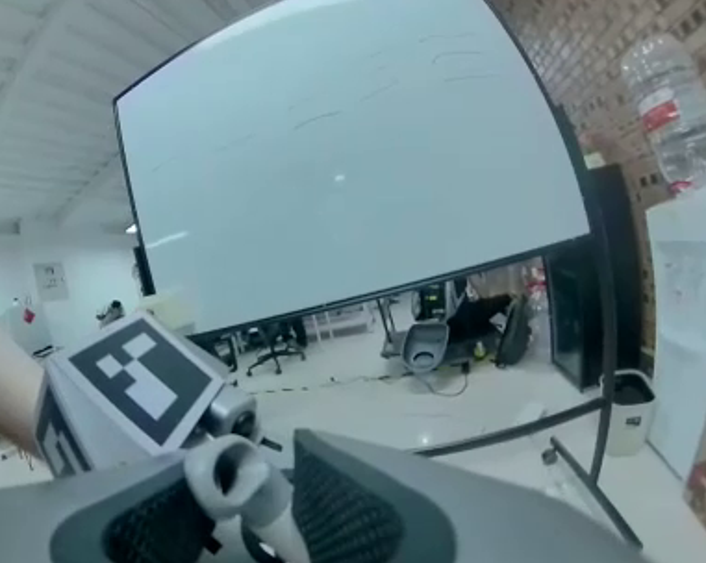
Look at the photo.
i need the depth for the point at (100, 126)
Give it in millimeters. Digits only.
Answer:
1744
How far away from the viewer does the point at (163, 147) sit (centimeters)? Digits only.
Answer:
64.0
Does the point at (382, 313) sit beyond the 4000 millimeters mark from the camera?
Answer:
no
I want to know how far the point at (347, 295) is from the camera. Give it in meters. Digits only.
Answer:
0.652
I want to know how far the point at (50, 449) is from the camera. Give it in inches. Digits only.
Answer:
2.8
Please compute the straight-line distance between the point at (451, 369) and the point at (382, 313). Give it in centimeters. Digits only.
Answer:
63.8
